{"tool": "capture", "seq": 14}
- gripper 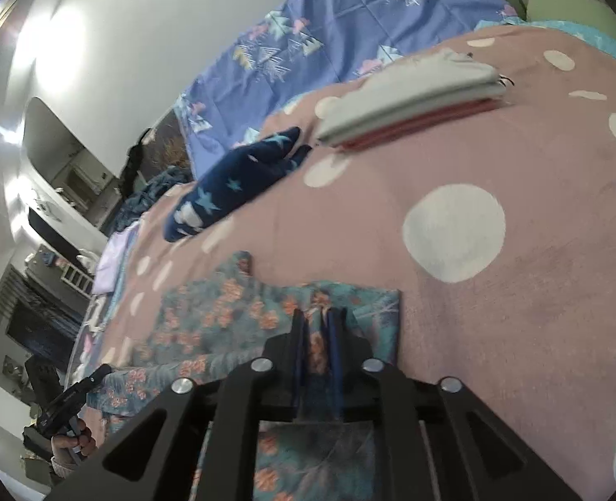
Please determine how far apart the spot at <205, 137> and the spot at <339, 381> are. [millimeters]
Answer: 1147
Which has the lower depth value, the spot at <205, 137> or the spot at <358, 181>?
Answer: spot at <358, 181>
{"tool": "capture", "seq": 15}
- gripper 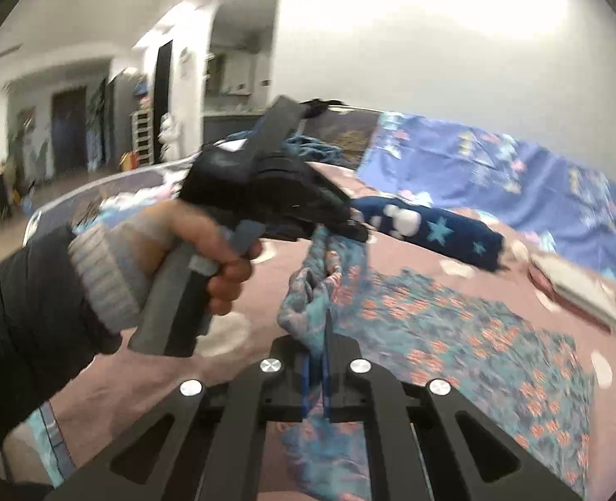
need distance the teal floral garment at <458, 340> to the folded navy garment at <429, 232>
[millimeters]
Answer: 287
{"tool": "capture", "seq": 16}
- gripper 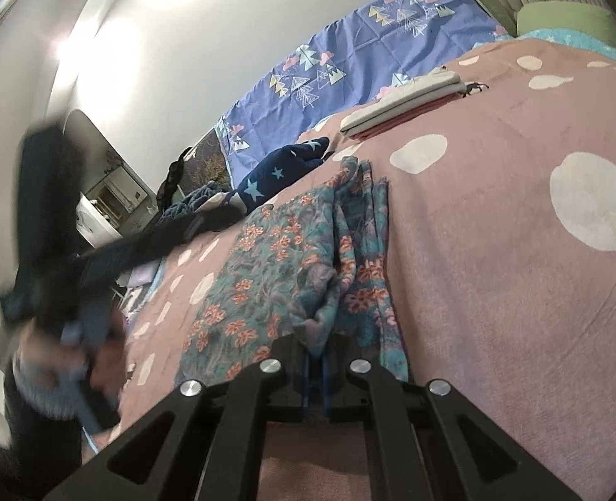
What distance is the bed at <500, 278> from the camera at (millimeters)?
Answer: 108
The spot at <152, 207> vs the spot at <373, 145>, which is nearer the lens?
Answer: spot at <373, 145>
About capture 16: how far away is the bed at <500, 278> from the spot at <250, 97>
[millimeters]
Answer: 1345
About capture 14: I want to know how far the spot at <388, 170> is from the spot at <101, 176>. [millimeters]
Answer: 4725
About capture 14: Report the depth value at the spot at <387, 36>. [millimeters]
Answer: 614
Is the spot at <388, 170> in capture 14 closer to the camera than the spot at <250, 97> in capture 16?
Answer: yes
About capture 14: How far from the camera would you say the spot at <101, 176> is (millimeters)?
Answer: 3149
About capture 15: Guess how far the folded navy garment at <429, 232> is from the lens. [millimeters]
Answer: 481
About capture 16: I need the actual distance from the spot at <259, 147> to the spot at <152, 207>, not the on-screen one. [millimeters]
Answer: 3340
